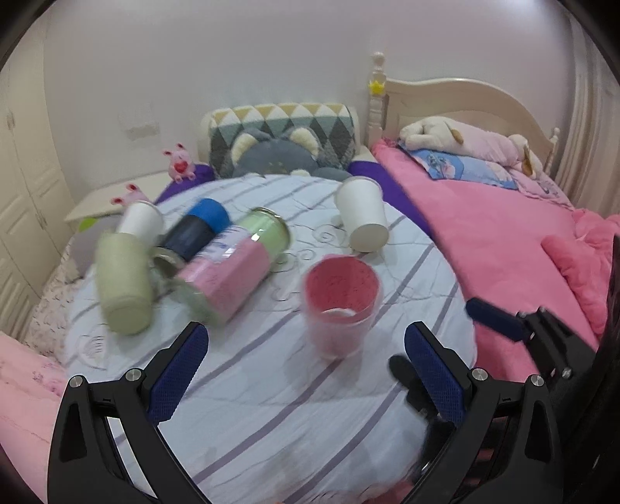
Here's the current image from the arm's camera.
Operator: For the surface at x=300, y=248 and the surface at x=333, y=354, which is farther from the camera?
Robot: Looks like the surface at x=300, y=248.
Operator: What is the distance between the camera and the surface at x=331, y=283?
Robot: Its depth is about 20.9 centimeters.
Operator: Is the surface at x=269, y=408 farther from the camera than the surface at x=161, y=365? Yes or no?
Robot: yes
